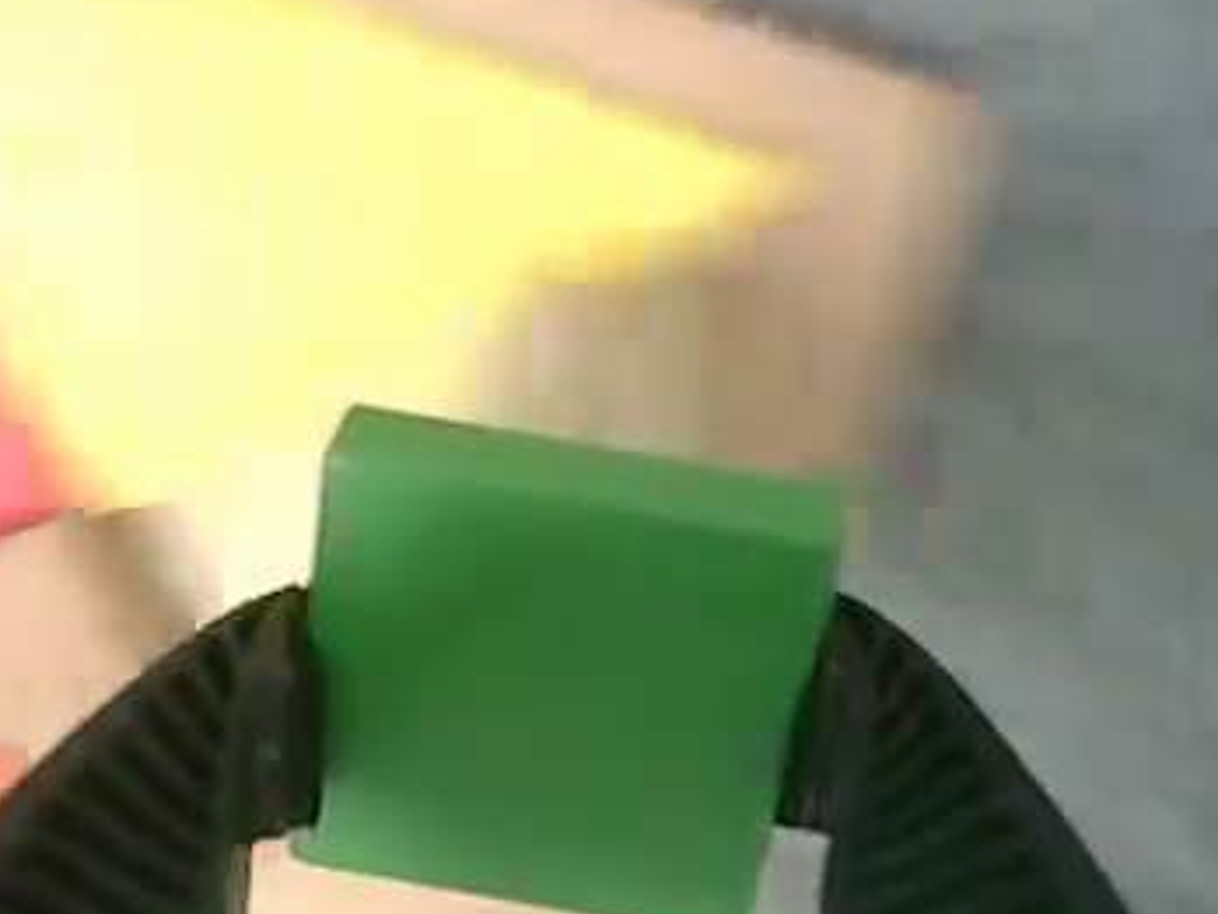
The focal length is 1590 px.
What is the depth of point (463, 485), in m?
0.111
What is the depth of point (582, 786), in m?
0.119
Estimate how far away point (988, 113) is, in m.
0.145
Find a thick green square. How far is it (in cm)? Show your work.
Position in the image: (568, 607)
Edge pixels: (309, 633), (796, 716)
Size in the image = sqrt((796 - 309)^2 + (716 - 633)^2) = 494 px
Real size ≈ 3.6 cm
Depth = focal length * real size / size in the image = 1590 * 3.6 / 494 = 11.6 cm
